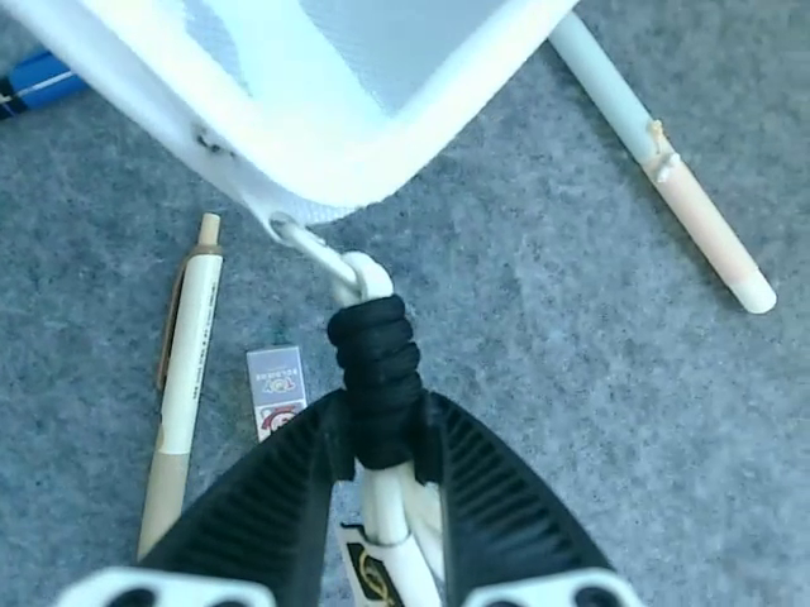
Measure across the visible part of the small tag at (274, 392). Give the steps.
Actual size ≈ 1.7 cm
Edge pixels: (252, 396), (304, 389)
Size in the image = sqrt((304 - 252)^2 + (396 - 389)^2) = 52 px
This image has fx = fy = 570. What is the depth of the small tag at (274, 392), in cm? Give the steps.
Distance = focal length * actual size / size in the image = 570 * 1.7 / 52 = 18.6 cm
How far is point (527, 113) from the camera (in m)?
0.209
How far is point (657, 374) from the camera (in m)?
0.215
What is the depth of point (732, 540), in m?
0.219
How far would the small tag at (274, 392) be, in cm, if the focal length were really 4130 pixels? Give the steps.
Distance = focal length * actual size / size in the image = 4130 * 1.7 / 52 = 135.0 cm
